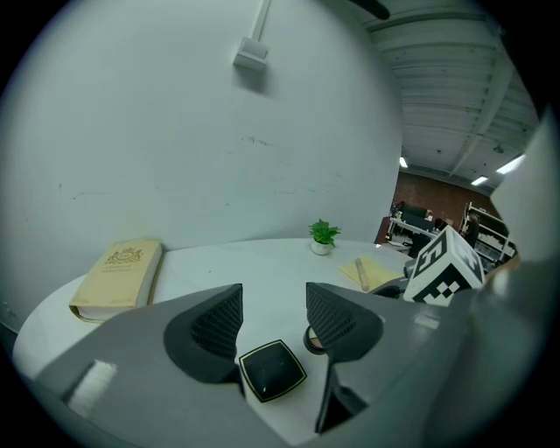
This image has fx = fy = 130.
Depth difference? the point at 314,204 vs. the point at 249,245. Around 16 cm.
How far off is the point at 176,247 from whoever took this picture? Around 32 cm.
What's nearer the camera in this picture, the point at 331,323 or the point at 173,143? The point at 331,323.
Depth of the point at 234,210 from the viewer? Around 39 cm.
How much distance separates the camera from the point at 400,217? Around 263 cm.
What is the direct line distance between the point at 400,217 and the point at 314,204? Around 359 cm.
